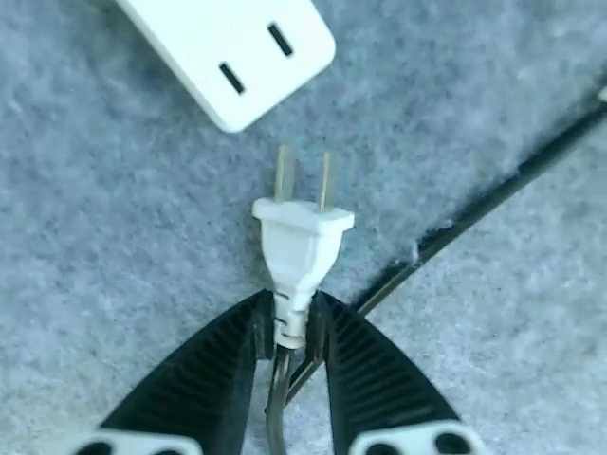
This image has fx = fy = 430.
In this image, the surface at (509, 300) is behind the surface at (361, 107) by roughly two centimetres.
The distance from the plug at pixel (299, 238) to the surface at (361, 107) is four centimetres.
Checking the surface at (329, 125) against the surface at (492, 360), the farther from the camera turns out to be the surface at (492, 360).
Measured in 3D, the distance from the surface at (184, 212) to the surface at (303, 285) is four centimetres.
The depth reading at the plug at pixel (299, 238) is eleven centimetres.
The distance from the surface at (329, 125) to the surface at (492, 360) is nine centimetres.
